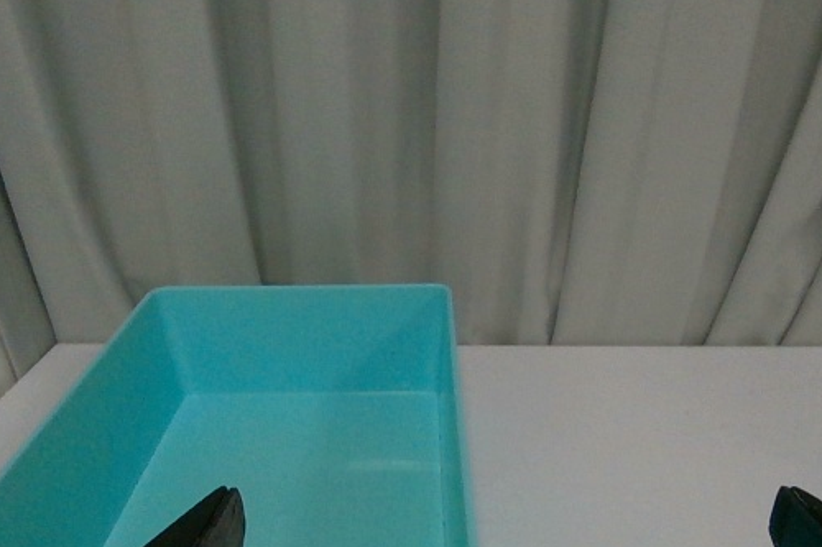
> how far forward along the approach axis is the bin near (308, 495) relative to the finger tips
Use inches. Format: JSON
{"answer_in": 10.7}
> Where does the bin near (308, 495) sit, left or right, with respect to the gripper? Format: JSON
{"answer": "left"}
